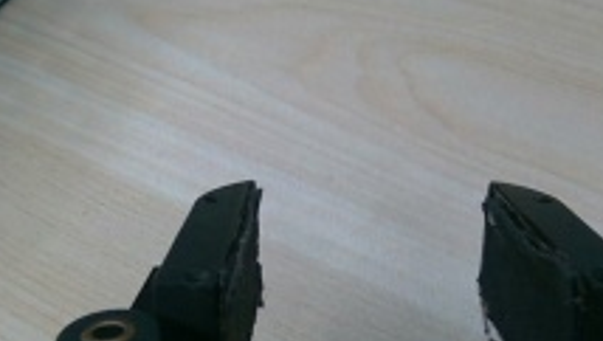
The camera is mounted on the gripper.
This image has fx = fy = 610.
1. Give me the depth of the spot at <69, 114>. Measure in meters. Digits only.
0.18
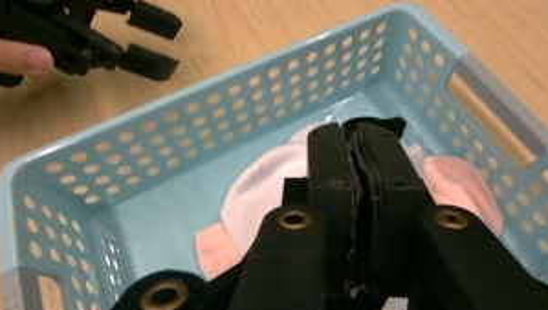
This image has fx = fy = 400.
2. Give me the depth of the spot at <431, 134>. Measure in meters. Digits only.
0.31
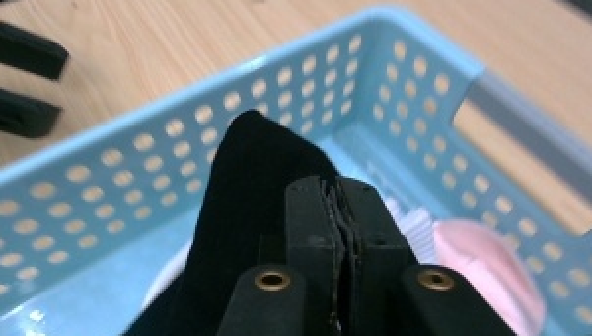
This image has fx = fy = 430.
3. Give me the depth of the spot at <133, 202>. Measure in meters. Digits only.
0.21
